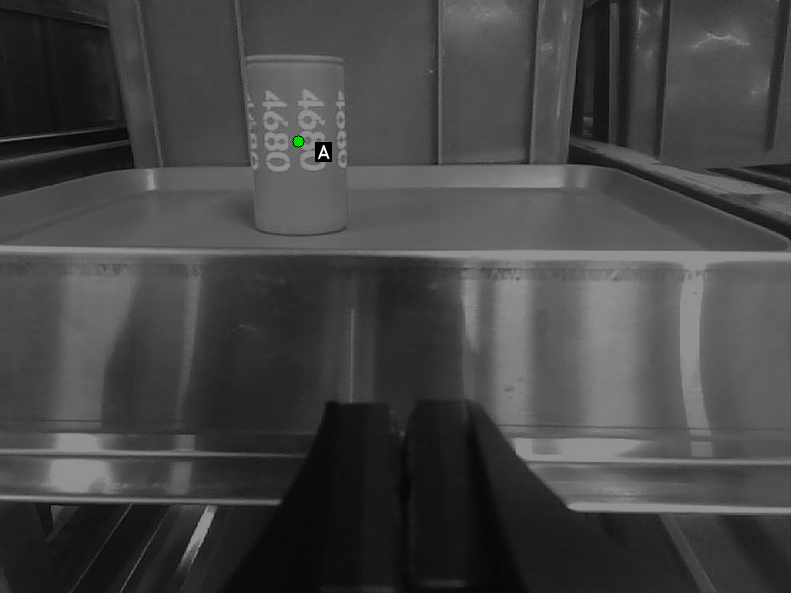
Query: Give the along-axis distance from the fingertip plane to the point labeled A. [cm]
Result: Close to 17.9cm.
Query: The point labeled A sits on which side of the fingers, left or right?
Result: For the point labeled A, it's left.
